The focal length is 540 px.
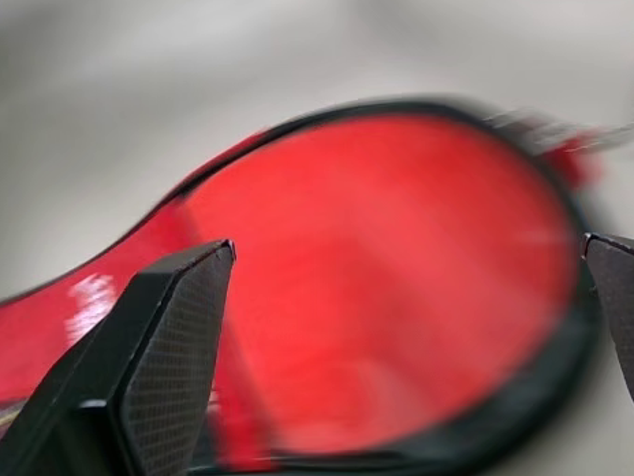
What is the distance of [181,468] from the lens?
77mm

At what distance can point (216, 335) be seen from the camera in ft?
0.320

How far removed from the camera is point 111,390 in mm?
61

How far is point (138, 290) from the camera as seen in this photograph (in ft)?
0.253

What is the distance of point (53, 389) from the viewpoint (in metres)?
0.064

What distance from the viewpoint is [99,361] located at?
2.58 inches

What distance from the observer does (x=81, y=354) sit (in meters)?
0.067

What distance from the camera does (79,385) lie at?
63 mm

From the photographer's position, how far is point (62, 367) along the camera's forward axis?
0.219ft
